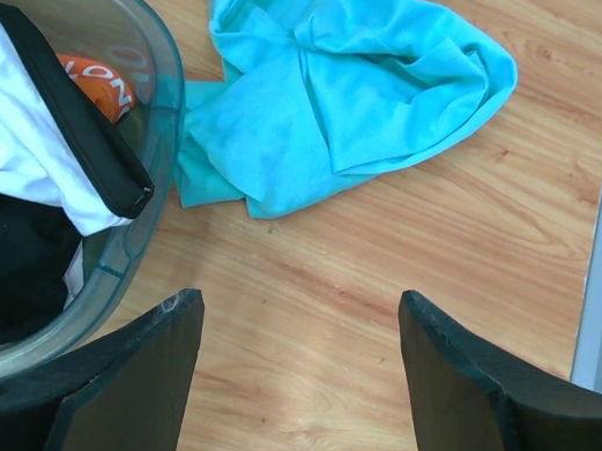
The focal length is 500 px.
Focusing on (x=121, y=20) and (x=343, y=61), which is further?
(x=343, y=61)

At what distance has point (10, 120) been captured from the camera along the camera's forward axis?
0.841 feet

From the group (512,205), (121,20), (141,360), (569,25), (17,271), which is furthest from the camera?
(569,25)

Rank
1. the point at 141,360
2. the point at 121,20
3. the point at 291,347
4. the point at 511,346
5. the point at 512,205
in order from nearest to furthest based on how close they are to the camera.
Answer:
the point at 141,360 → the point at 121,20 → the point at 291,347 → the point at 511,346 → the point at 512,205

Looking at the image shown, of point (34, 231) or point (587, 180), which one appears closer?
point (34, 231)

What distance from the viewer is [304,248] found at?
37.8 cm

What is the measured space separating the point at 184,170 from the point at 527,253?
0.942ft

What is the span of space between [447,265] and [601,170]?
0.192m

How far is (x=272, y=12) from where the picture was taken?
41.9 cm

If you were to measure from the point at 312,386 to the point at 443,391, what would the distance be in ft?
0.879

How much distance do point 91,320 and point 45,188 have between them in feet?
0.251

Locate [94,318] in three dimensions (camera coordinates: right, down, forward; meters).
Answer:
(-0.107, 0.049, 0.261)

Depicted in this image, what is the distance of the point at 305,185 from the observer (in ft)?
1.186

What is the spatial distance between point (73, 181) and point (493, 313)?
0.317m

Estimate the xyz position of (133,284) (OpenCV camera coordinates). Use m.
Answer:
(-0.116, 0.041, 0.348)

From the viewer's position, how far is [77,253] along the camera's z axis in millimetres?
308

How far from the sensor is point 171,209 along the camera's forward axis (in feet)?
1.202

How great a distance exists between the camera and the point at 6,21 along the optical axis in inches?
10.19

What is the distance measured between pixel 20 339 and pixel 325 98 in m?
0.252

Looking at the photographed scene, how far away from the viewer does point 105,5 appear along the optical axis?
0.318 meters

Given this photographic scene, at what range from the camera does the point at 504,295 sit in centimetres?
39.9

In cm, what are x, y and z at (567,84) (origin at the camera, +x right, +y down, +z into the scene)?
(25.8, -13.6, 47.0)
